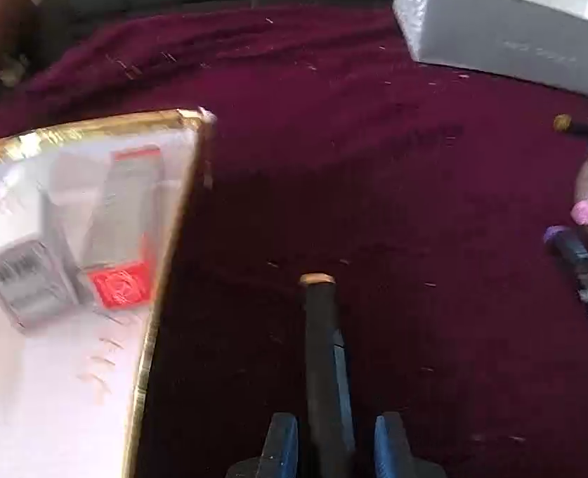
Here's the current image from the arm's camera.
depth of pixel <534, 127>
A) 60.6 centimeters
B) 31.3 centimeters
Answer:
B
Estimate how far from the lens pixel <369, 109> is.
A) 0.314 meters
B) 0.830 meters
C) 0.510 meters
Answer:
A
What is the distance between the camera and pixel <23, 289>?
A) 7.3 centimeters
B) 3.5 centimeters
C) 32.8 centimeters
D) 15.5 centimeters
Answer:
D
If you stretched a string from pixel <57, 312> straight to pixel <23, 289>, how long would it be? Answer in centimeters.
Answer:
2.2 centimeters
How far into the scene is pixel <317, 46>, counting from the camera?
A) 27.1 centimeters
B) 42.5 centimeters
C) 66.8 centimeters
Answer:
B
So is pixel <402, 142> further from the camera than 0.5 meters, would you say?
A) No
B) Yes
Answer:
A
